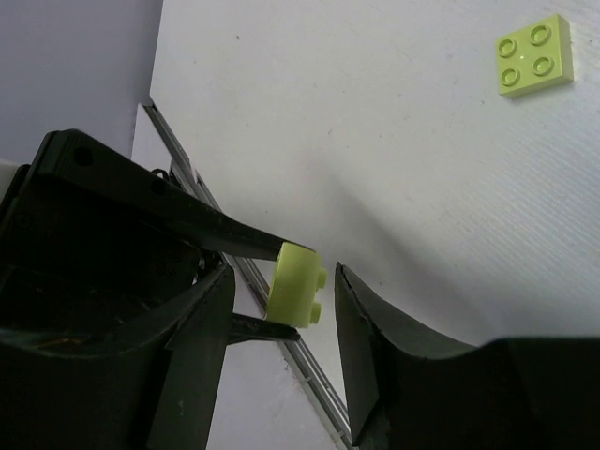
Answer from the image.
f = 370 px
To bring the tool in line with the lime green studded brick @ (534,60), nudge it right.
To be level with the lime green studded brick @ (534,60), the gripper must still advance 0.11 m.
